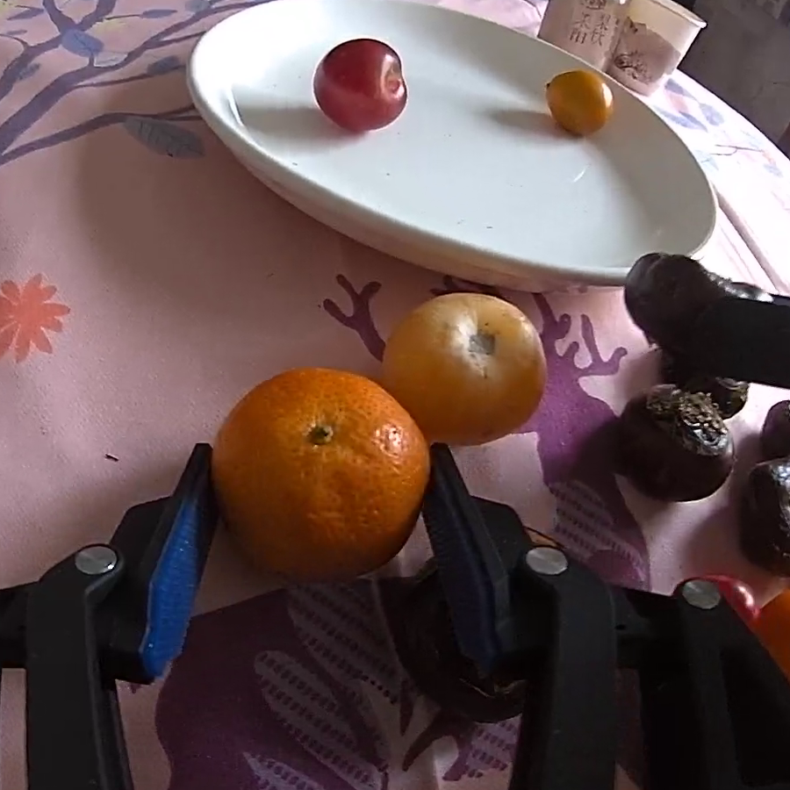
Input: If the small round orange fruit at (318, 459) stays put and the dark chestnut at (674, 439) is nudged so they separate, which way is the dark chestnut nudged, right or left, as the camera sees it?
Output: right
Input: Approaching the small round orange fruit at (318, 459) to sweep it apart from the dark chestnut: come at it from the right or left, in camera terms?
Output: right
